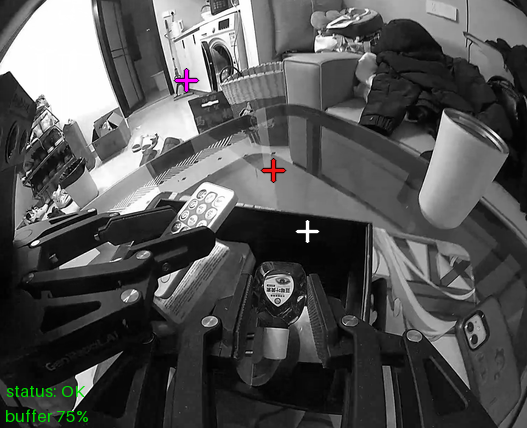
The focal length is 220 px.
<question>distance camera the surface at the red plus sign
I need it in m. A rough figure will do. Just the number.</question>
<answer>0.33</answer>
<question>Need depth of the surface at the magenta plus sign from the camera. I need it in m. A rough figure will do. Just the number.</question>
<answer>2.34</answer>
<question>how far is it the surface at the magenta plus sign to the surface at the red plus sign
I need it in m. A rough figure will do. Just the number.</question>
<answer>2.84</answer>
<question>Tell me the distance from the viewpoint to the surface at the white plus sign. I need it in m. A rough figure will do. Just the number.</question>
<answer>0.15</answer>
